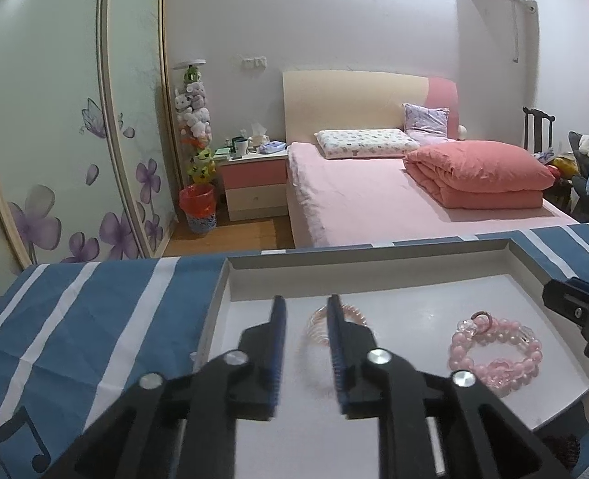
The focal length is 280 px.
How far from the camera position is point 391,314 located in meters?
0.231

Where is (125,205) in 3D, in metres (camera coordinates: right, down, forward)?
(-0.905, -0.180, 1.295)

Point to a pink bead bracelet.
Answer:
(494,354)

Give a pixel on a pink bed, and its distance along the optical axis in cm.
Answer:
(376, 199), 117.7 cm

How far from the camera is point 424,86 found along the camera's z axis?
72.17 inches

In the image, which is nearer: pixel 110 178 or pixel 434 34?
pixel 110 178

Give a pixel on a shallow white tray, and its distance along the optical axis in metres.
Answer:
(353,258), 0.267 metres

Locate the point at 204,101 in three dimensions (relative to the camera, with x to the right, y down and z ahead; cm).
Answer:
(-63.5, -96.2, 171.9)

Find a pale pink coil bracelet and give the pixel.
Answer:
(314,326)

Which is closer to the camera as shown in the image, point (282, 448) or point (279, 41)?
point (282, 448)

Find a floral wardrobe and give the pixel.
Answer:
[57, 144]

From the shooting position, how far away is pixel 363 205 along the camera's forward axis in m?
1.129

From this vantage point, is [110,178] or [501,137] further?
[501,137]

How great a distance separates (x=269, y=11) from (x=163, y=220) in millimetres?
1700

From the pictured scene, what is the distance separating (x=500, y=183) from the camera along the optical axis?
97.1 cm

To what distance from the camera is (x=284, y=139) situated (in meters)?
2.054

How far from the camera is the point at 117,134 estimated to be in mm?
1125

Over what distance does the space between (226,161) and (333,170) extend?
730 millimetres

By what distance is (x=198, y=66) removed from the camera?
164.7 cm

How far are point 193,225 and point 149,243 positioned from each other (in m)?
0.397

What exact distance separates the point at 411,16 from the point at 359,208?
73.66 inches

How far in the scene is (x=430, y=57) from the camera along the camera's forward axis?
1763 mm
